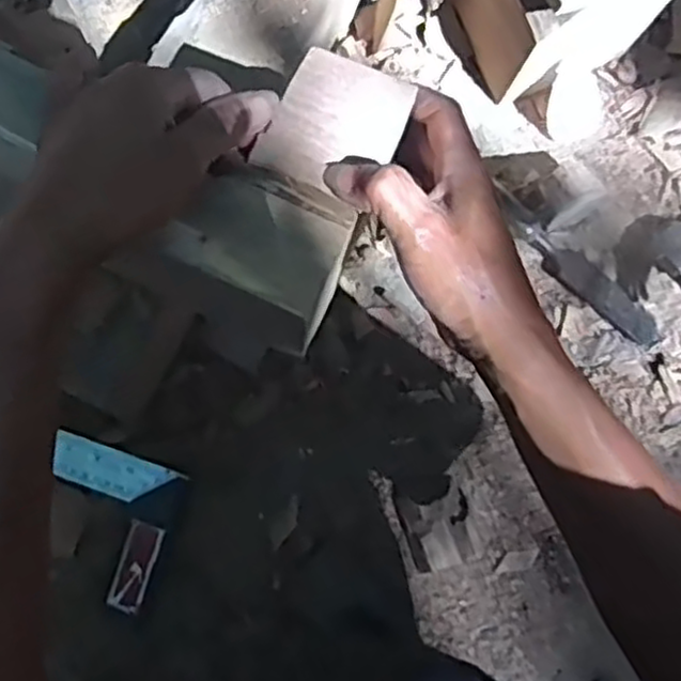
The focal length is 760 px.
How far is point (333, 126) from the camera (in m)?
0.383
